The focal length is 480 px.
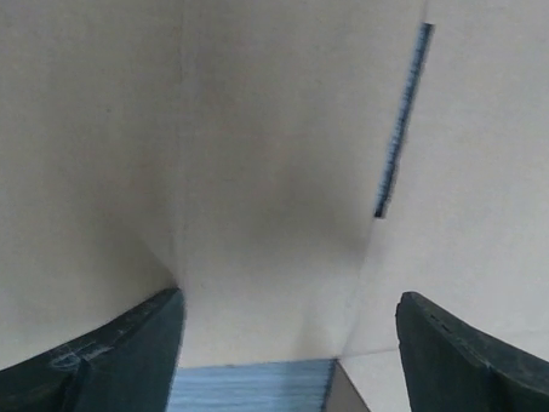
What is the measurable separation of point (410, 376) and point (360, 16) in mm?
99

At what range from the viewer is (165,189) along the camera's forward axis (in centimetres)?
13.6

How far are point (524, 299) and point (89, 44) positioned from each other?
0.194 m

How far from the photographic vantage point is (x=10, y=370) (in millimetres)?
84

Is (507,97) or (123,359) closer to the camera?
(123,359)

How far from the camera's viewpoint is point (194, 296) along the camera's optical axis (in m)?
0.153

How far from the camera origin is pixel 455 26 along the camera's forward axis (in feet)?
0.459

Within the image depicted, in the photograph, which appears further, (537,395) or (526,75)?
(526,75)

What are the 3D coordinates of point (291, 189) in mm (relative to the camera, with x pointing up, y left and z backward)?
(5, -5, -147)

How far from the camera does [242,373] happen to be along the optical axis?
17.3 cm

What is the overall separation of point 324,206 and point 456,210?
5.2 cm

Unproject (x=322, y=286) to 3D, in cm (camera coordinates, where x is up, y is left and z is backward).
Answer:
(-2.9, -1.7, -16.7)

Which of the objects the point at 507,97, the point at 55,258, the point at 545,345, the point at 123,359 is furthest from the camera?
the point at 545,345

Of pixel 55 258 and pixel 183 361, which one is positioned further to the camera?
pixel 183 361

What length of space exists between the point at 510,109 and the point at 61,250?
148 mm

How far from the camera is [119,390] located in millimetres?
98

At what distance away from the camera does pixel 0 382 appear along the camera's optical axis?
0.075m

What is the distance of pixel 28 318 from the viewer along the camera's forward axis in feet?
0.458

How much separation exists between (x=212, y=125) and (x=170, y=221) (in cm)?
3.1

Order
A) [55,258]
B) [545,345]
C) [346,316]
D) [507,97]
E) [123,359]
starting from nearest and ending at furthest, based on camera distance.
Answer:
[123,359]
[55,258]
[507,97]
[346,316]
[545,345]

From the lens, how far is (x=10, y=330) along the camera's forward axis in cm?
13.9

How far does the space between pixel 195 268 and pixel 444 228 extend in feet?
0.296

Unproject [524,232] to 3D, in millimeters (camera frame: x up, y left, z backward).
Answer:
(-10, -100, -185)
